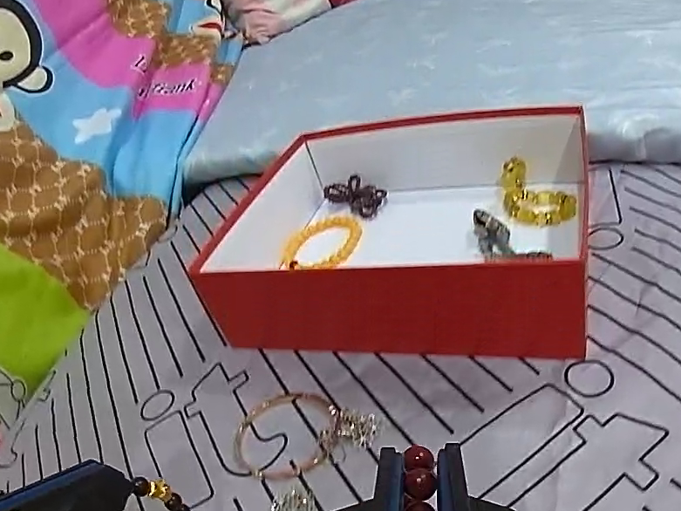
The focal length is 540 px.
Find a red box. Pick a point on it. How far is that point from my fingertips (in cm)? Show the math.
Where the fingertips would meet: pixel (426, 482), depth: about 12.9 cm
Red box: pixel (416, 287), depth: about 26.5 cm
Forward = object depth - fingertip depth = 26.5 - 12.9 = 13.6 cm
Right of the fingertips: about -0.4 cm
Down from the fingertips: about -5.9 cm
Straight-line distance = sqrt(forward^2 + right^2 + down^2) = sqrt(13.6^2 + (-0.4)^2 + (-5.9)^2) = 14.8 cm
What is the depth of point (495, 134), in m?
0.38
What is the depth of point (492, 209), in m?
0.39
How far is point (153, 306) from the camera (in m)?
0.40
